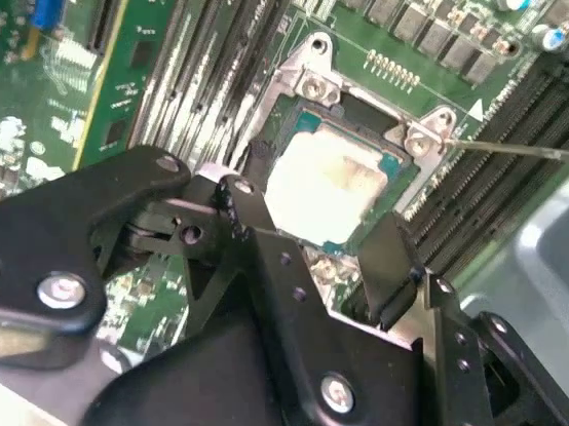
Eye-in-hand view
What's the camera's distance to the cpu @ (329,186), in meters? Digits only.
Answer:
0.164
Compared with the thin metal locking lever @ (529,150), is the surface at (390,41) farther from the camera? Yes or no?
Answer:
yes
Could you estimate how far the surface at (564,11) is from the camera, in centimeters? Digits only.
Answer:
13.6
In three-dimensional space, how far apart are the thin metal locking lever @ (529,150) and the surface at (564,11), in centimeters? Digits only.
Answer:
5.9
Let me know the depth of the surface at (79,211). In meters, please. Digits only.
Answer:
0.076
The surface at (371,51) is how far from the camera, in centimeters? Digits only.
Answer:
14.5
